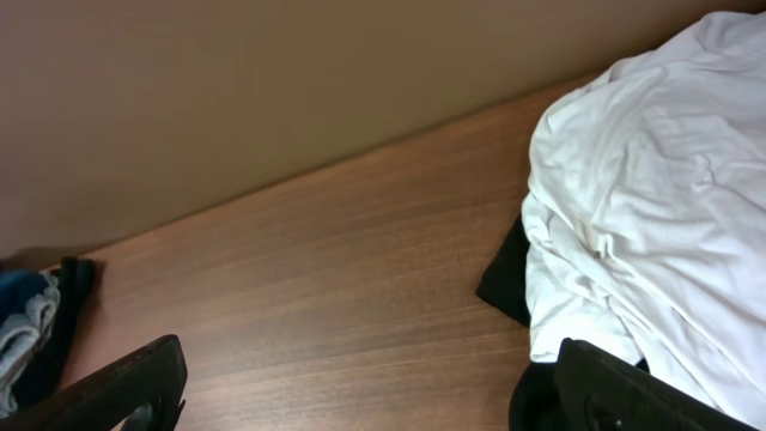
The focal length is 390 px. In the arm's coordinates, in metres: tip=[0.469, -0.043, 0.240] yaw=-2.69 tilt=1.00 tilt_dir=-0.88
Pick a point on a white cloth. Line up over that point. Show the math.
White cloth: pixel (644, 207)
Spot straight below the gripper: (495, 414)
Offset right in the image ≈ 0.138 m
Offset up in the image ≈ 0.143 m
Image right, in the arm's axes = (cos(yaw), sin(yaw)) = (cos(-2.69), sin(-2.69)) = (-0.900, -0.436)
Image up, in the arm's axes = (-sin(yaw), cos(yaw)) = (0.436, -0.900)
Move = offset right × image right + offset up × image up = 0.138 × (-0.900, -0.436) + 0.143 × (0.436, -0.900) = (-0.062, -0.189) m
Goal = tip + move = (0.469, -0.043) + (-0.062, -0.189) = (0.407, -0.232) m
Distance to move = √((-0.062)² + (-0.189)²) = 0.199 m
Lined up already (within 0.02 m)? 0.199 ≥ 0.02, so no
